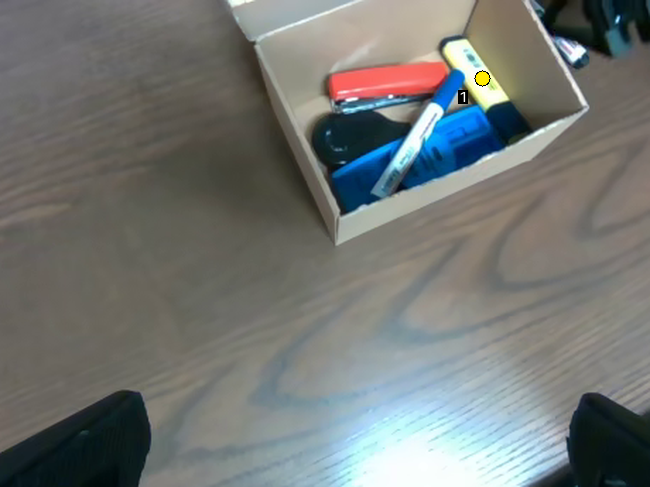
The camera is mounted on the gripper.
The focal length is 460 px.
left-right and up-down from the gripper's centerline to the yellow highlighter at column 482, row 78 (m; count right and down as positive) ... 0.108, -0.036
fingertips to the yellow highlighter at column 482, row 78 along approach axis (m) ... 0.346
